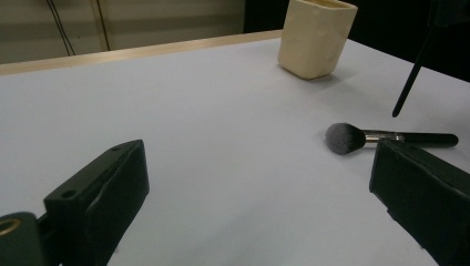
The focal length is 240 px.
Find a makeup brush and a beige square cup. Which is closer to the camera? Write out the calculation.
Makeup brush: pixel (346, 139), depth ~ 24.7 cm
Beige square cup: pixel (318, 19), depth ~ 32.8 cm
Depths: 24.7 < 32.8
Closer: makeup brush
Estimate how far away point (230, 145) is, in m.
0.25
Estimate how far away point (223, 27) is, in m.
1.74
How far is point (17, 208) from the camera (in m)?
0.17
